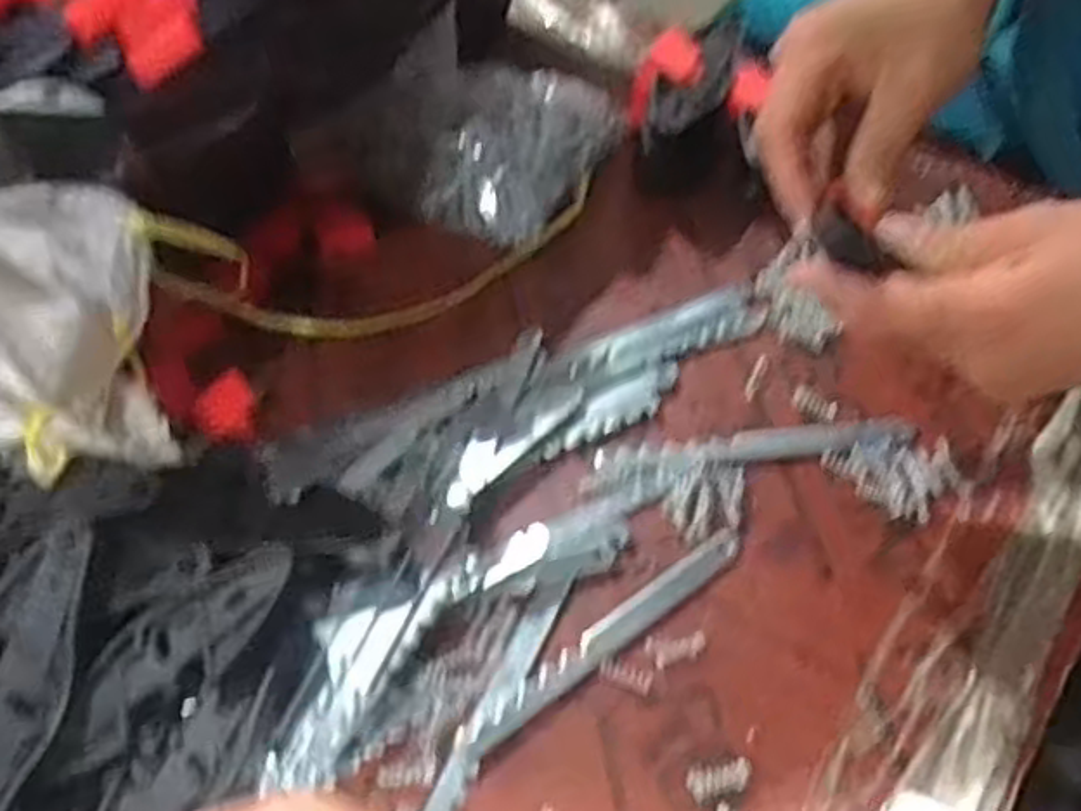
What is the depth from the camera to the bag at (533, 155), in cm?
61.6
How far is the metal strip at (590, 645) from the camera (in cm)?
44.0
